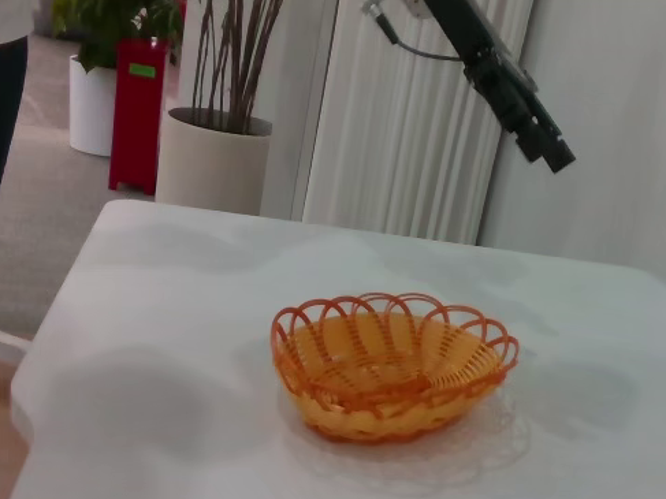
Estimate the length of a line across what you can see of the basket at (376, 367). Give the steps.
True span ≈ 14.5 cm
Edge pixels: (276, 368), (512, 368)
Span in the image = 512 − 276 = 236 px
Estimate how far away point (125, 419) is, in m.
0.47
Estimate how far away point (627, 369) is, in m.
0.68
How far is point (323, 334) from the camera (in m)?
0.57
